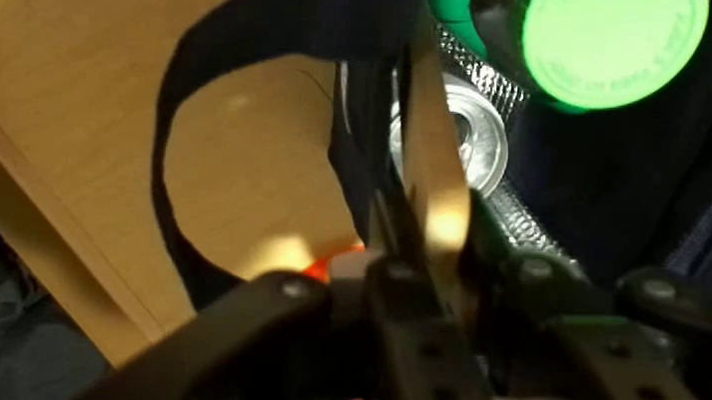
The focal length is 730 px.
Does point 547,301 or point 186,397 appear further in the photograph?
point 547,301

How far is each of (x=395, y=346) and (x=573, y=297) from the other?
0.039m

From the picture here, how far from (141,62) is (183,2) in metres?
0.046

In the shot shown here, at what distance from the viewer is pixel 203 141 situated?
45.9cm

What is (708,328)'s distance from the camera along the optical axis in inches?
4.57

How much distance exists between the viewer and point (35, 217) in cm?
55.8

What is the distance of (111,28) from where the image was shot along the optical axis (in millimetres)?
419

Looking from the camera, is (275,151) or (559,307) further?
(275,151)

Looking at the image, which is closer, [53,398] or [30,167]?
[30,167]

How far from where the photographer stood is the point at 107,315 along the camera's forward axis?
0.605 m

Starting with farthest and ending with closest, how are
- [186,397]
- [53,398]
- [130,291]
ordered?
1. [53,398]
2. [130,291]
3. [186,397]

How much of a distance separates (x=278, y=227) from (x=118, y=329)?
0.691ft

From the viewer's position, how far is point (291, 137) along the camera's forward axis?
0.462m

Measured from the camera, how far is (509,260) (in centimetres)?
13.5

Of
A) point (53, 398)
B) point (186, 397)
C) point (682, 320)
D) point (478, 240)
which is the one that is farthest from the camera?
point (53, 398)

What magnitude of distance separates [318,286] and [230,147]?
35.2cm

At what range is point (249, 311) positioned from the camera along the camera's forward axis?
0.372ft

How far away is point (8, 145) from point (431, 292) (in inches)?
16.02

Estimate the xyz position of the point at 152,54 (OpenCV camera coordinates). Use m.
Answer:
(-0.123, -0.088, 0.428)

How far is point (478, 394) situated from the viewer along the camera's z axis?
9.2 cm

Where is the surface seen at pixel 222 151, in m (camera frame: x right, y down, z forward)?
(-0.086, -0.031, 0.463)

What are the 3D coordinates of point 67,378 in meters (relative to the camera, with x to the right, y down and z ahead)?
(-0.312, 0.193, 0.780)
